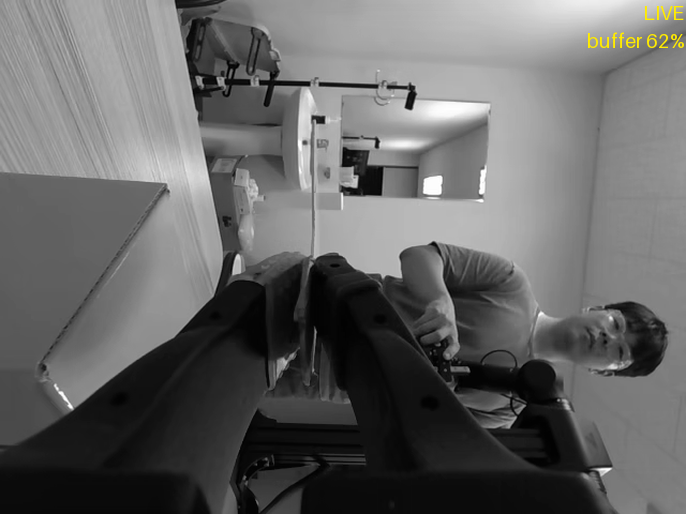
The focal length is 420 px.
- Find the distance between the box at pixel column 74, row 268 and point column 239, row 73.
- approx. 2.17m
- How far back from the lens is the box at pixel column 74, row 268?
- approx. 0.14m
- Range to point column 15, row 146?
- approx. 0.23m
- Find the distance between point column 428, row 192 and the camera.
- approx. 2.63m
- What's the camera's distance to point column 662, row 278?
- approx. 1.95m
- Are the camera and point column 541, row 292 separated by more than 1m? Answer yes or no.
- yes
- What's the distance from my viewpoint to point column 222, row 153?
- approx. 2.24m
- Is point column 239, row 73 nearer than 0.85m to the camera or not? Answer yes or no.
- no
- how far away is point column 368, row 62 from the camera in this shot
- approx. 2.37m
